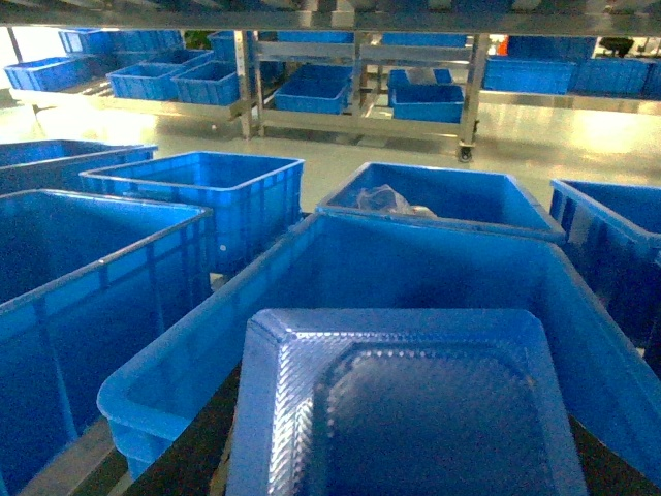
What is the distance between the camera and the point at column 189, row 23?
The point at column 189, row 23 sits about 96.8 cm away.
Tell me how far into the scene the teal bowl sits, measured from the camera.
I don't see any teal bowl in this image.
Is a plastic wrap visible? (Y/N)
Y
